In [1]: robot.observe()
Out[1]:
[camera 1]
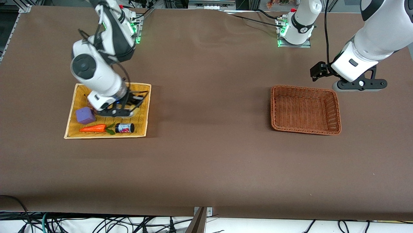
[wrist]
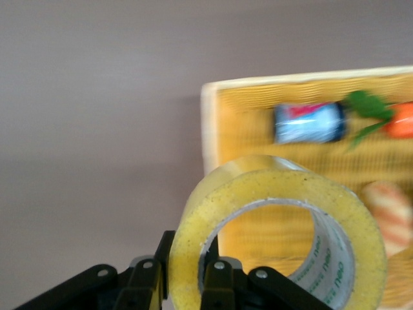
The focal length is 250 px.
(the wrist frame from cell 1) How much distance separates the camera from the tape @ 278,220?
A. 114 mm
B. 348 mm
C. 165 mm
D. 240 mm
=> B. 348 mm
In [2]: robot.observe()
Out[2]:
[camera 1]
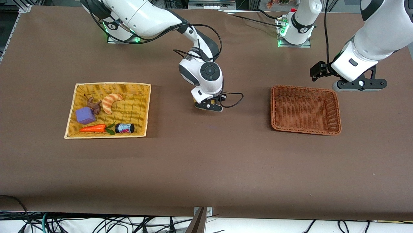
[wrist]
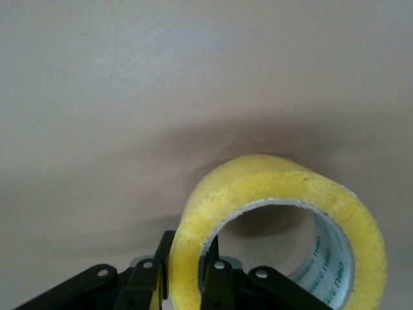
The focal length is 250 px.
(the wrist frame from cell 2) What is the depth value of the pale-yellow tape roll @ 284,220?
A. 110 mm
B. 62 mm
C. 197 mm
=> C. 197 mm
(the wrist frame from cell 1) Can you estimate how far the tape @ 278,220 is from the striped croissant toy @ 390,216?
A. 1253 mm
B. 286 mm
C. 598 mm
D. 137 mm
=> D. 137 mm
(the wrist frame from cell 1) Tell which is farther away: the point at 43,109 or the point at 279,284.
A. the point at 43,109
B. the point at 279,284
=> A. the point at 43,109
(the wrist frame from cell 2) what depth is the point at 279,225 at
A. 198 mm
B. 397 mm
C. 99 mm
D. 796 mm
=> A. 198 mm
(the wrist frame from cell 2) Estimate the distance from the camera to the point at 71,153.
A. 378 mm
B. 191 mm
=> B. 191 mm
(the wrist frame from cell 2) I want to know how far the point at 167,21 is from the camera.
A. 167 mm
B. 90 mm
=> A. 167 mm
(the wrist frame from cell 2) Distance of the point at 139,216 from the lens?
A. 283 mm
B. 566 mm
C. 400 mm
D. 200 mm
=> D. 200 mm
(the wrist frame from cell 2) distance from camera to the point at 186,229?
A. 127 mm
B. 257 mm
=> A. 127 mm
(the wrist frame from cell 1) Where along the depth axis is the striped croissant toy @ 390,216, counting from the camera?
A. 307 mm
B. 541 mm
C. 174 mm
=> A. 307 mm
